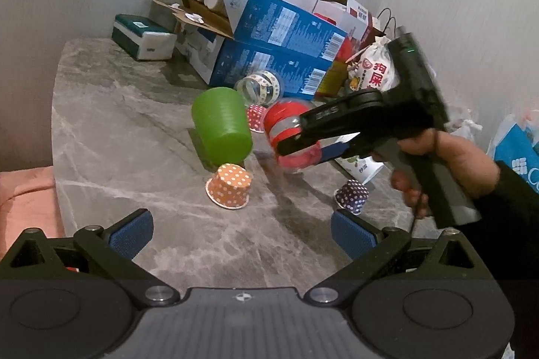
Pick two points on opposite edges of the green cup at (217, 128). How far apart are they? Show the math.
True size ~ 6.0 cm
Edge pixels: (197, 133), (247, 121)
Apparent size = sqrt((247 - 197)**2 + (133 - 121)**2) = 51 px
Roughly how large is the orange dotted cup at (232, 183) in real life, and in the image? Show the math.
True size ~ 4.7 cm
Edge pixels: (217, 205), (244, 169)
Apparent size = sqrt((244 - 217)**2 + (205 - 169)**2) = 45 px
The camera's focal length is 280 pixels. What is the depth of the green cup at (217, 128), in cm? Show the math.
Depth = focal length * true size / apparent size = 280 * 6.0 / 51 = 32.9 cm
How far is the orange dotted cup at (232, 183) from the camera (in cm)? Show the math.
Depth = focal length * true size / apparent size = 280 * 4.7 / 45 = 29.2 cm
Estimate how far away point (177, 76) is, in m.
0.51
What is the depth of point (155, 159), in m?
0.30
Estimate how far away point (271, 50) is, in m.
0.52
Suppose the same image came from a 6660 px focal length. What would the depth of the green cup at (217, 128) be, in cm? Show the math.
Depth = focal length * true size / apparent size = 6660 * 6.0 / 51 = 783.5 cm
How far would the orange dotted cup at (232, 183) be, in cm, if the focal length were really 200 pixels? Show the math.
Depth = focal length * true size / apparent size = 200 * 4.7 / 45 = 20.9 cm
